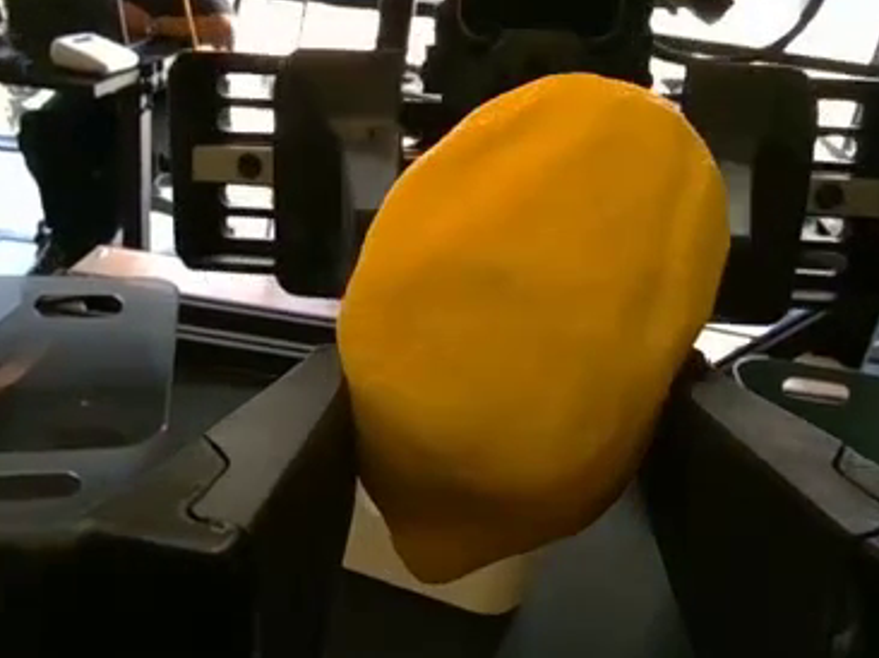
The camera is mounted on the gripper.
the lemon at column 531, row 325 estimated length (centimetres):
6.5
